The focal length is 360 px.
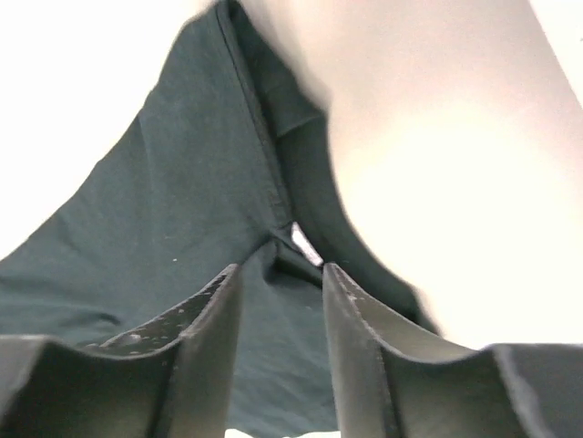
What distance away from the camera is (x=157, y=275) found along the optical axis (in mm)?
284

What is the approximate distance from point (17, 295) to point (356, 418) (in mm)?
441

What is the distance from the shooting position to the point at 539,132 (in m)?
0.16

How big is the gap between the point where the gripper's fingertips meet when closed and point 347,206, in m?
0.07

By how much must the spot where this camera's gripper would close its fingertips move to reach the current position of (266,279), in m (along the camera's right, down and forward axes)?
(-0.012, 0.017, 0.080)

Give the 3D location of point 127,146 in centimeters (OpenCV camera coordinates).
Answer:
(-11.0, -5.0, 23.7)

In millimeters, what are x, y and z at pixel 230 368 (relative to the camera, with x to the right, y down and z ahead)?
(-20, 48, 118)

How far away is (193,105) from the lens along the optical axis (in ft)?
0.66

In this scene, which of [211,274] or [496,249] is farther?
[211,274]

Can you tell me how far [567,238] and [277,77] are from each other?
163mm

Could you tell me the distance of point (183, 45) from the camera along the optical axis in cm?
18.9

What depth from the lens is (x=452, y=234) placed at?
0.620 ft

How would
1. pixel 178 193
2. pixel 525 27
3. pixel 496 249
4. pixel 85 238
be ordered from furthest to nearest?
pixel 85 238 > pixel 178 193 > pixel 496 249 > pixel 525 27

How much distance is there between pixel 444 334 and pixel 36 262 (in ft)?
1.20

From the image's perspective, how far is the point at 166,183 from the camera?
0.23 m

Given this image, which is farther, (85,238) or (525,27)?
(85,238)

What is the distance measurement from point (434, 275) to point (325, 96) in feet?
0.38

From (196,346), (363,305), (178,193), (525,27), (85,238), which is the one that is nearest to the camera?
(196,346)

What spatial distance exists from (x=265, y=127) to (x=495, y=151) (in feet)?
0.37

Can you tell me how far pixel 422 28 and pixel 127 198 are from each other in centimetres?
21.3

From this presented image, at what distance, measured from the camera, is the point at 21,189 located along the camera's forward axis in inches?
12.21

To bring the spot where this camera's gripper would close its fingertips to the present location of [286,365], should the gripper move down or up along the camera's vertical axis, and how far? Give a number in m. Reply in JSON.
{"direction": "down", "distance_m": 0.090}

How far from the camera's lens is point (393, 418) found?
2.41 inches

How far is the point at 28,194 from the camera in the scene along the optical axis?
1.015 feet

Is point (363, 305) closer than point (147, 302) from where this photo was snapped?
Yes

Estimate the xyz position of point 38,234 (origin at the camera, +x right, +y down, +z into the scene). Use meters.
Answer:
(-0.231, 0.012, 0.322)

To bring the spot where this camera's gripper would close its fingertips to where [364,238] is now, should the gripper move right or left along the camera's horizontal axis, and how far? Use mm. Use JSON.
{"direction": "right", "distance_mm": 47}
